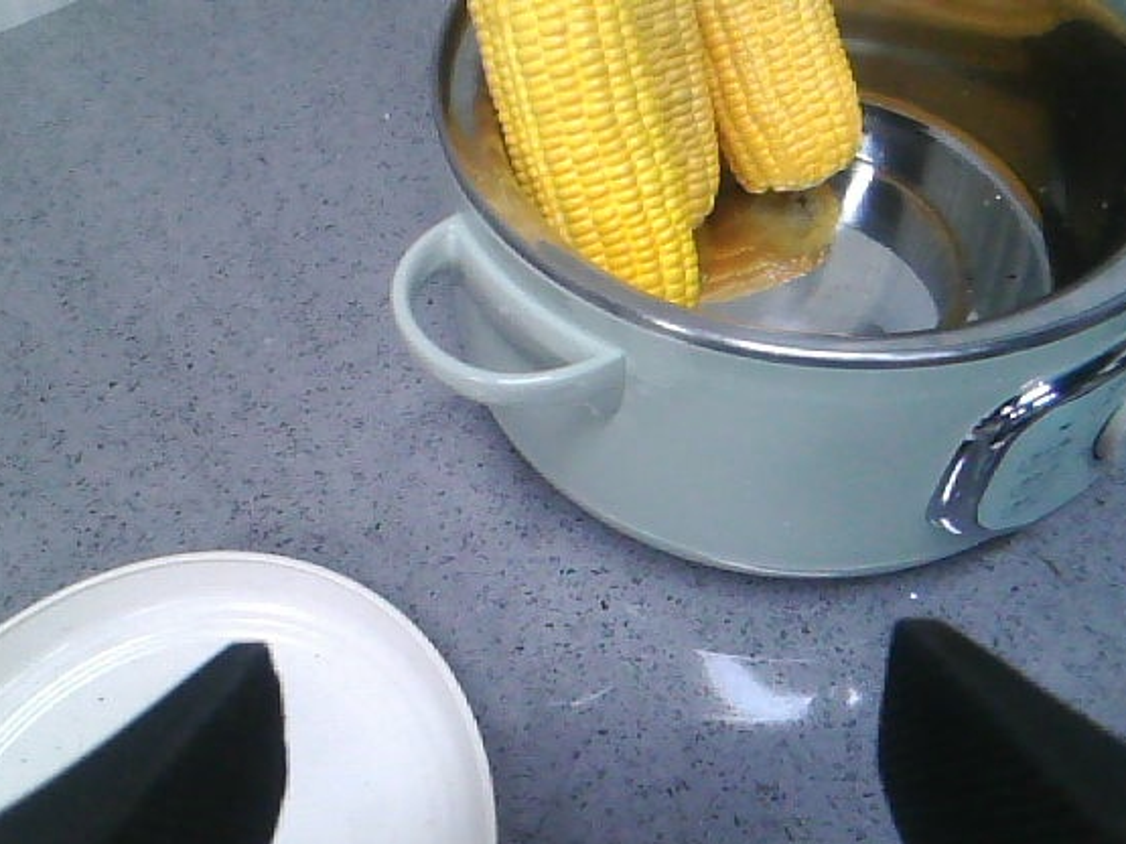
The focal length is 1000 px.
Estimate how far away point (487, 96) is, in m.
0.310
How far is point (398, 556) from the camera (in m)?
0.365
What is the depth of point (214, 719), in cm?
9.8
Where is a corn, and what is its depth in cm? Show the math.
Location: (788, 106)
Endpoints: (714, 101), (850, 76)
Apparent size = sqrt((850 - 714)**2 + (101 - 76)**2) = 138 px
Actual size ~ 4.7 cm
Distance = focal length * actual size / apparent size = 1000 * 4.7 / 138 = 34.1 cm
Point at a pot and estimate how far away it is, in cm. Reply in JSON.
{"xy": [885, 410], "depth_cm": 25.5}
